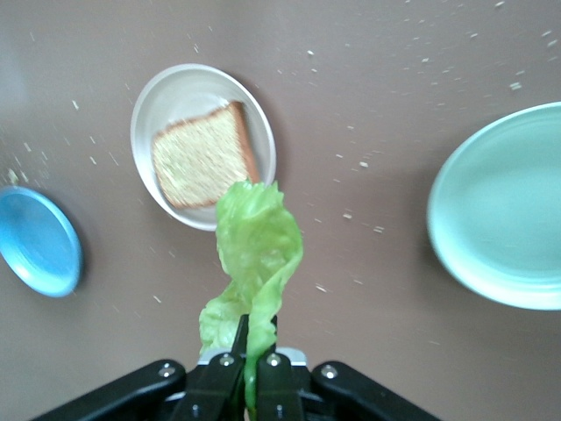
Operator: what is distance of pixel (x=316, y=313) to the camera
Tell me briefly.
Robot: Roughly 46.0 centimetres.
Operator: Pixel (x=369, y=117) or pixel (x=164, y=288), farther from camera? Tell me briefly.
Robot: Pixel (x=164, y=288) is more distant.
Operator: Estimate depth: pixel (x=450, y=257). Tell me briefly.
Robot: 34.9 centimetres from the camera.
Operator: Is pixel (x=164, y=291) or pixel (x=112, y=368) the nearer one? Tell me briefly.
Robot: pixel (x=164, y=291)
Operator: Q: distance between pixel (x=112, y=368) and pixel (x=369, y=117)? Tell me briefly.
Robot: roughly 67.2 centimetres
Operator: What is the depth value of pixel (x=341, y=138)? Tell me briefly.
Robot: 37.1 centimetres.
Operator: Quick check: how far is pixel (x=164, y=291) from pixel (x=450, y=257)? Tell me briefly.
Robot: approx 42.3 centimetres
